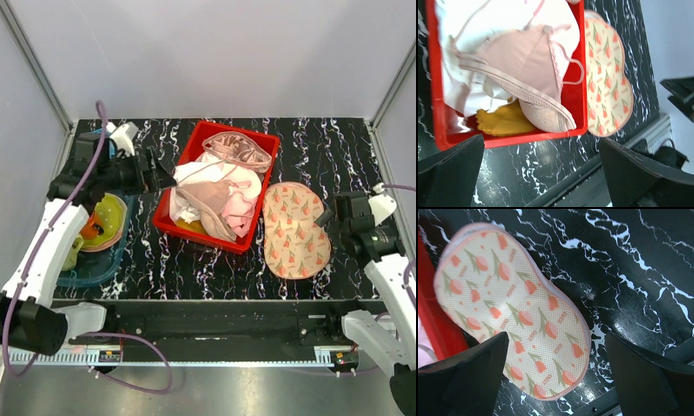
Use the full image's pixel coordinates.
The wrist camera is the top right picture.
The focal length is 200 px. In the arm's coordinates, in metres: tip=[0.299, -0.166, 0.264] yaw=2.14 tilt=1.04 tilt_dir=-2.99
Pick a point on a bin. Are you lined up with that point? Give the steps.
Bin: at (581, 100)
Spot straight below the gripper: (466, 129)
Offset right in the picture ~ 0.220 m
Offset up in the picture ~ 0.064 m
Picture right, in the arm's axes = (cos(yaw), sin(yaw)) = (cos(2.14), sin(2.14)) = (-0.539, 0.842)
Picture up, in the arm's axes = (-sin(yaw), cos(yaw)) = (-0.842, -0.539)
Move = offset right * picture right + offset up * picture up = 0.220 * (-0.539, 0.842) + 0.064 * (-0.842, -0.539) = (-0.172, 0.151) m
New position = tip + move = (0.299, -0.166) + (-0.172, 0.151) = (0.127, -0.015) m
Distance to move = sqrt((-0.172)**2 + 0.151**2) = 0.229 m
Lined up (within 0.02 m)? 0.229 >= 0.02, so no
